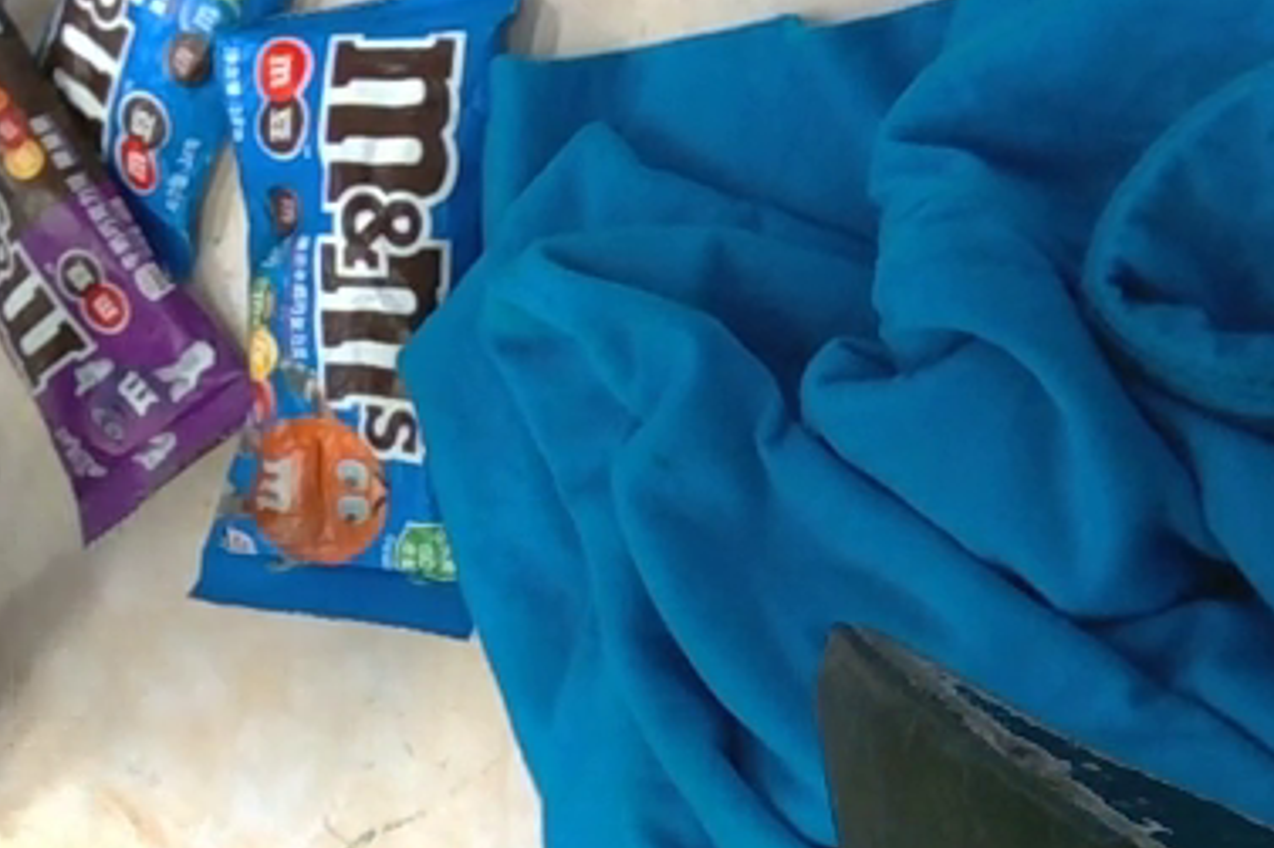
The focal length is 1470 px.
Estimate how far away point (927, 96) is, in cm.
21.1
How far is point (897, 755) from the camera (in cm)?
12.5
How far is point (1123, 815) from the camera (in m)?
0.094
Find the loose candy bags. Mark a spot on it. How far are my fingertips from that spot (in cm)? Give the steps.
Where the fingertips would meet: at (381, 658), depth ~ 14.9 cm
Loose candy bags: at (359, 278), depth ~ 28.6 cm
Ahead = object depth - fingertip depth = 28.6 - 14.9 = 13.7 cm
Right of the fingertips ~ -0.8 cm
Down from the fingertips ~ -5.5 cm
Straight-line distance = sqrt(ahead**2 + right**2 + down**2) = sqrt(13.7**2 + (-0.8)**2 + (-5.5)**2) = 14.8 cm
